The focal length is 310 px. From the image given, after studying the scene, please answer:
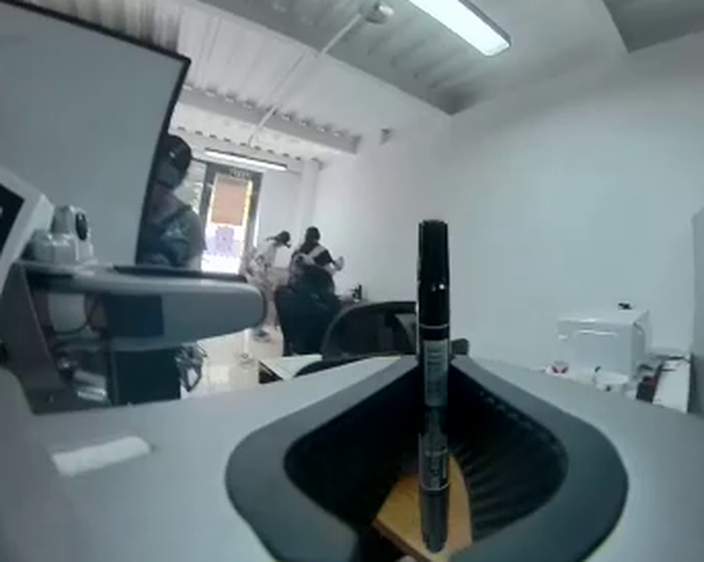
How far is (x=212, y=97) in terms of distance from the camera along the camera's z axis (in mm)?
3069

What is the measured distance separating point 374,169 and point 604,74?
2.68 metres

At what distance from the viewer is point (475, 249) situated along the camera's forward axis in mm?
2252

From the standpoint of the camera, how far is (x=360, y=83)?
248.7 centimetres

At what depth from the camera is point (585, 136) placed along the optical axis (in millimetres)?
1413

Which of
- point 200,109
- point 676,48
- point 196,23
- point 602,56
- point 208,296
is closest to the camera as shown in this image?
point 208,296

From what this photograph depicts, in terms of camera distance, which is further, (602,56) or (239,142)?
(239,142)

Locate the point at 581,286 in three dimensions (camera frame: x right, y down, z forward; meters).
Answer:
(1.341, 0.092, 1.535)

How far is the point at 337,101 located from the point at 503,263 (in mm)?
2341

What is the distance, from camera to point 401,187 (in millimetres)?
3090

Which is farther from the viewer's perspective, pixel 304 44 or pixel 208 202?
pixel 208 202

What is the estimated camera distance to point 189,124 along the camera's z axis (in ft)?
13.00

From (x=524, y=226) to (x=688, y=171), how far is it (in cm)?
109.6

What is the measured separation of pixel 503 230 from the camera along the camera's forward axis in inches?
79.35

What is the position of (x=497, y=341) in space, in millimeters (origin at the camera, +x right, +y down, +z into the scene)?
(1017, 473, 2094)

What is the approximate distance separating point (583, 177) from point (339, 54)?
1.94 m

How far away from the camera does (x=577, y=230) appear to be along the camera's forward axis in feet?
5.03

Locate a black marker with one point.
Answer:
(432, 374)
